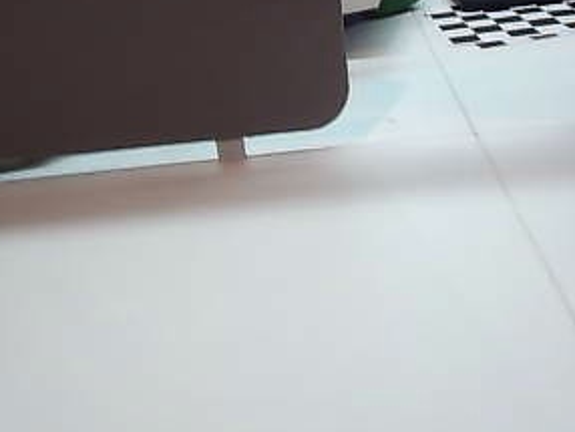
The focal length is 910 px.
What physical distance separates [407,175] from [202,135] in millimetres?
171

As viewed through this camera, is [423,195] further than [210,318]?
Yes

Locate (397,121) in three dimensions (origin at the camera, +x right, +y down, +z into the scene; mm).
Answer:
(96, -83, 803)

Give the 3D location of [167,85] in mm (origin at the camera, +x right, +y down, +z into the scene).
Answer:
(-94, -103, 716)

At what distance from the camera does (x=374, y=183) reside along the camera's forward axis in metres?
0.677

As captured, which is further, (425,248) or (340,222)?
(340,222)

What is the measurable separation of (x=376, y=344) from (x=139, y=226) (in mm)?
241

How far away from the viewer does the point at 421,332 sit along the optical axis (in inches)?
19.10

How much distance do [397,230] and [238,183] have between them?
6.21 inches

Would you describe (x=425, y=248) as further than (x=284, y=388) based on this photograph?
Yes

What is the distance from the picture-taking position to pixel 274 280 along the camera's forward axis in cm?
55.5

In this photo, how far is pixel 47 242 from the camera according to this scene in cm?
64.8

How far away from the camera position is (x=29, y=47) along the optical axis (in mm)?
701

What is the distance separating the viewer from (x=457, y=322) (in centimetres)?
49.0

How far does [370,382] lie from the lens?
44.9 cm

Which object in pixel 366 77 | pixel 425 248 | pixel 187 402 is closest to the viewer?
pixel 187 402

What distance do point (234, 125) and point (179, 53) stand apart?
7.3cm

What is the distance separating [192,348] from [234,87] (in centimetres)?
28.0

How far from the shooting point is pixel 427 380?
445 millimetres

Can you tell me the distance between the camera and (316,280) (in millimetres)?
549

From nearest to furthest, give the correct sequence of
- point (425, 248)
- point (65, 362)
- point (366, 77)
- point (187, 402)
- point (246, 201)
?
1. point (187, 402)
2. point (65, 362)
3. point (425, 248)
4. point (246, 201)
5. point (366, 77)

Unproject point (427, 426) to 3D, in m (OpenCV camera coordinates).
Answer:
(0.062, 0.094, 0.415)

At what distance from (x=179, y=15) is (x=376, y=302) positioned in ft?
0.966
